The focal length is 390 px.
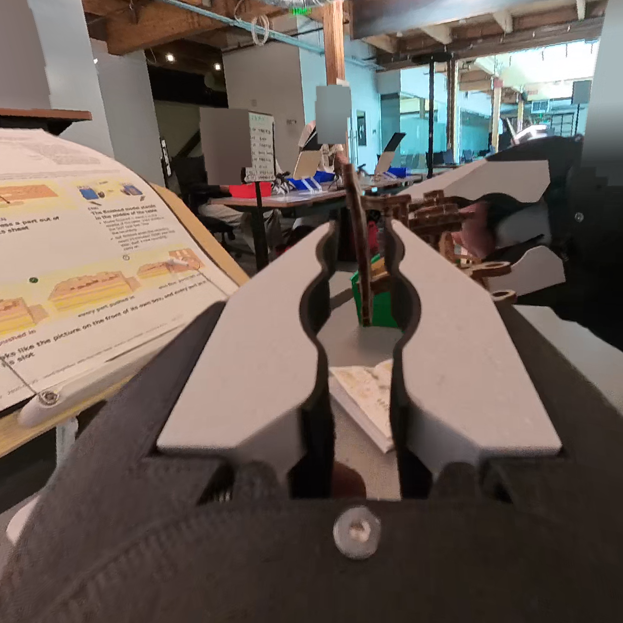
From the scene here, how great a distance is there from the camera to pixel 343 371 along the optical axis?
593mm

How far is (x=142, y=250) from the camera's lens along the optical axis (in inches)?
18.21

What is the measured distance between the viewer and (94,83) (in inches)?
167.31

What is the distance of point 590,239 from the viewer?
204 mm

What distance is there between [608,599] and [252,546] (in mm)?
42

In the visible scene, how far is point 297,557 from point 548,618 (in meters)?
0.029

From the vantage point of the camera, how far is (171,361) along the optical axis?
8.4 cm

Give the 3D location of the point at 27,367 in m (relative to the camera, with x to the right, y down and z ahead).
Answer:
(-0.215, 0.039, 0.338)

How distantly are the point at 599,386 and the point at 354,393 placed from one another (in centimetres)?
35.2

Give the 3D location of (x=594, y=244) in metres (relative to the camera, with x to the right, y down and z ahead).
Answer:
(0.168, -0.040, 0.205)

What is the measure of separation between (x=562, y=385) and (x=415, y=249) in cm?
5.4

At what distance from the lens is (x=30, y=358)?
0.343m

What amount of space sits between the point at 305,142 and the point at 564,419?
3.093m

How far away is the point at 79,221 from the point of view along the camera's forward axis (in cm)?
43.8

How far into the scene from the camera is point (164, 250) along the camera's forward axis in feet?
1.578

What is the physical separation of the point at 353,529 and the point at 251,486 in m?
0.016

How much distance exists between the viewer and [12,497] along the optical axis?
1.614ft

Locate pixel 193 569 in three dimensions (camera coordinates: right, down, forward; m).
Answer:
(-0.013, 0.030, 0.052)
